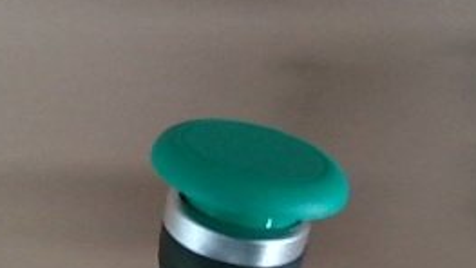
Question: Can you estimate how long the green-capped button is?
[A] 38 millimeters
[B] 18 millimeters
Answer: [A]

